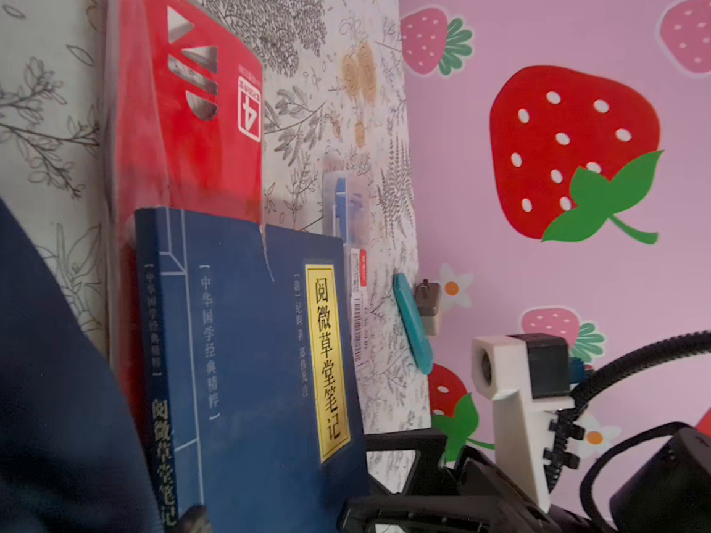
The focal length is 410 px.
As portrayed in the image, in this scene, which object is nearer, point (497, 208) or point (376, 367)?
point (376, 367)

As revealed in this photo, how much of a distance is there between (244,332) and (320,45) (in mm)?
202

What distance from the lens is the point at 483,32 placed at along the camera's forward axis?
48.2 cm

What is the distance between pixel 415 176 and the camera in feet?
1.782

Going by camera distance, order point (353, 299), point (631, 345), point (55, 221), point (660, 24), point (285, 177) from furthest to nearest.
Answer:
point (631, 345), point (660, 24), point (353, 299), point (285, 177), point (55, 221)

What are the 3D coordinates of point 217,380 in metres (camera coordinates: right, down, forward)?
(-0.047, 0.036, 0.138)

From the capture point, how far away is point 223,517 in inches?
5.30

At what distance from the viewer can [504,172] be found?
0.503 meters

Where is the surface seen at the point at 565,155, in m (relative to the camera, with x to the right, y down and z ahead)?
(0.236, -0.115, 0.475)

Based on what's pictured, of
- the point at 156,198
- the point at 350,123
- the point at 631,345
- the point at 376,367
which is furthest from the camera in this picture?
the point at 631,345

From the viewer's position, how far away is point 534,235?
1.657 feet

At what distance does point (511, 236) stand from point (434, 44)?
234 millimetres

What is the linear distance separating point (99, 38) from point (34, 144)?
4.2 cm

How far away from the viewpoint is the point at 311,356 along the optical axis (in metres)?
0.197

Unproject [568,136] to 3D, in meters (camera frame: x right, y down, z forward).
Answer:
(0.237, -0.133, 0.470)

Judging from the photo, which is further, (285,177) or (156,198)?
(285,177)

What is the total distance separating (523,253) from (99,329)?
482 mm

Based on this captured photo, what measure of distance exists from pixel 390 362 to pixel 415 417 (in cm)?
11.6

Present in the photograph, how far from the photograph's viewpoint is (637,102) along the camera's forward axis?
0.441 m

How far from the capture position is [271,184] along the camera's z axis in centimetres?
22.0

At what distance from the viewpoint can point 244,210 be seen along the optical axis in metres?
0.189

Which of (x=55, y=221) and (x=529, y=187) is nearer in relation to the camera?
(x=55, y=221)
